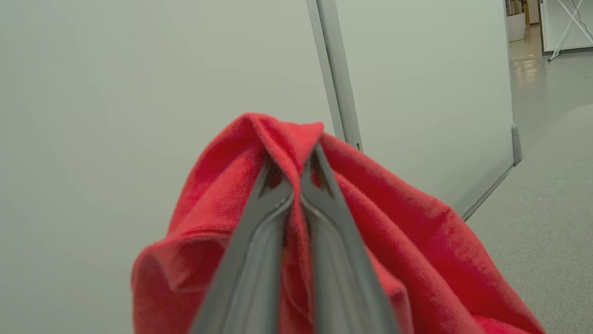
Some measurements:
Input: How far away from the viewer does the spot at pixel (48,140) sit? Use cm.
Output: 41.5 centimetres
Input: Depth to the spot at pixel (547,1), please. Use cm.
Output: 333.9 centimetres
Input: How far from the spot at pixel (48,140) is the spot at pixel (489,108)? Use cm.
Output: 130.9 centimetres
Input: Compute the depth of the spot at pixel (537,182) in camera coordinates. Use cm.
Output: 73.8 centimetres
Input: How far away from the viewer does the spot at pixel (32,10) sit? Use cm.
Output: 38.1 centimetres
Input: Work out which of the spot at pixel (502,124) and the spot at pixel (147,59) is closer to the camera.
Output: the spot at pixel (147,59)
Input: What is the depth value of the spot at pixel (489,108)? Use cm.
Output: 121.5 centimetres
